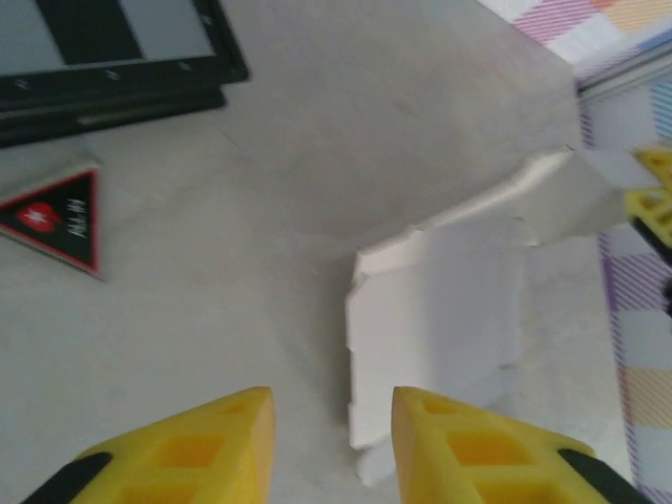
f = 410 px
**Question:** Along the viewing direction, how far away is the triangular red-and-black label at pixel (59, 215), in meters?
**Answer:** 0.213 m

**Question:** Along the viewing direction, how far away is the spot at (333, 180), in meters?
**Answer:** 0.335 m

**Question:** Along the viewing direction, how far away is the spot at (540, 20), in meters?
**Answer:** 0.566 m

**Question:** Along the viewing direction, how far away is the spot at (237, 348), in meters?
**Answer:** 0.267 m

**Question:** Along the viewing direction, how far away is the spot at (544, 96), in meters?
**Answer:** 0.587 m

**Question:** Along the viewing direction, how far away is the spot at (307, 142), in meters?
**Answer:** 0.325 m

